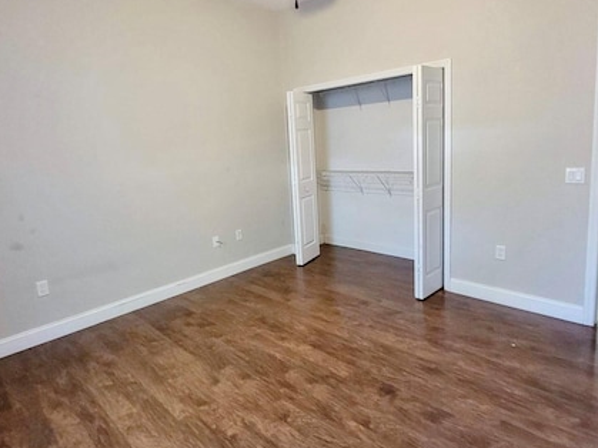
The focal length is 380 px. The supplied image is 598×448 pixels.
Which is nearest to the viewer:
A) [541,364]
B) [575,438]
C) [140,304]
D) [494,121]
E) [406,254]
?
[575,438]

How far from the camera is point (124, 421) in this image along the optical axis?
87.6 inches

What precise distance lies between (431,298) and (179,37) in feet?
11.3

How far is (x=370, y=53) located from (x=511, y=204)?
1949 millimetres

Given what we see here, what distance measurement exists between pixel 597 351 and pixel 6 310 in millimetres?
4145

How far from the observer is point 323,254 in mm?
4955

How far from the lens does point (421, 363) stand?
255 centimetres

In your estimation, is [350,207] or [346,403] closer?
[346,403]

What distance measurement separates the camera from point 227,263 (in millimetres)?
4335

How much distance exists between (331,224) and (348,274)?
1.26 meters

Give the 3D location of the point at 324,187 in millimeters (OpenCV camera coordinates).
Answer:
(362, -539, 5274)

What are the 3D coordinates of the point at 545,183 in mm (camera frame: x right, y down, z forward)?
(1888, -325, 2854)

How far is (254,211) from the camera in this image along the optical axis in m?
4.54

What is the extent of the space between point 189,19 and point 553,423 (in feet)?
13.7

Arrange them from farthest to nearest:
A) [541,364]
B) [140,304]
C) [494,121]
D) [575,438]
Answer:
[140,304] → [494,121] → [541,364] → [575,438]

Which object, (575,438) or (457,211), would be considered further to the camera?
(457,211)

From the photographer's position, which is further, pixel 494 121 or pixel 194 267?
pixel 194 267

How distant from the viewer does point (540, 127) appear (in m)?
2.79

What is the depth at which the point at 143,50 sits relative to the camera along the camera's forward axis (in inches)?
131

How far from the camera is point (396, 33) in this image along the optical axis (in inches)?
134

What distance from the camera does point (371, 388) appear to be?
2.34m

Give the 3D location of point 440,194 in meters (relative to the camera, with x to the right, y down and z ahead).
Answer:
(1.28, -0.28, 3.41)

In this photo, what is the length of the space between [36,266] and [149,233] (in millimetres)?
906
